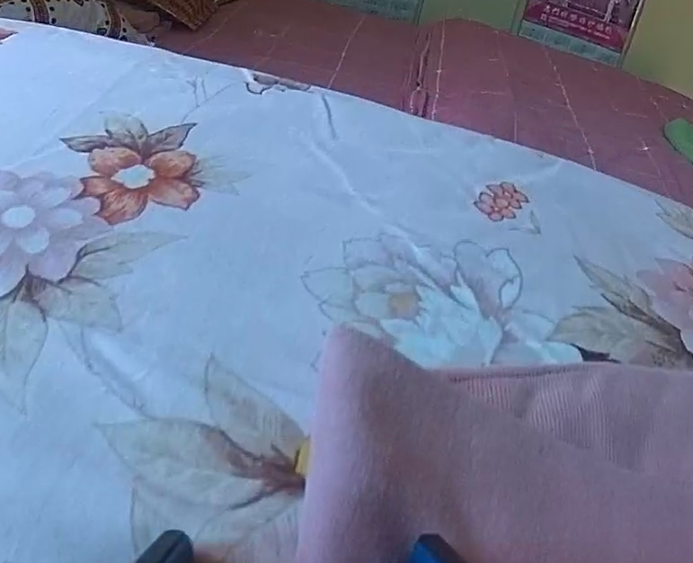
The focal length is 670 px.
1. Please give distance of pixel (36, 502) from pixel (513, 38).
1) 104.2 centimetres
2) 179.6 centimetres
2
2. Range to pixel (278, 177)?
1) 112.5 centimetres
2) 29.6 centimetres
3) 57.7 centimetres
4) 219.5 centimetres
2
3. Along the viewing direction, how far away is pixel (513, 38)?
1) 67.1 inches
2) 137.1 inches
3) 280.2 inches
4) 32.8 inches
1
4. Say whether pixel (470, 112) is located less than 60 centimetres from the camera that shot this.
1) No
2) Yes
1
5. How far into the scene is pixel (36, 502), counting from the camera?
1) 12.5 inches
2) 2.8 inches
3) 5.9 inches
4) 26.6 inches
3
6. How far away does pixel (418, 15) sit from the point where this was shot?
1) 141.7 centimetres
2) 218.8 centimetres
2
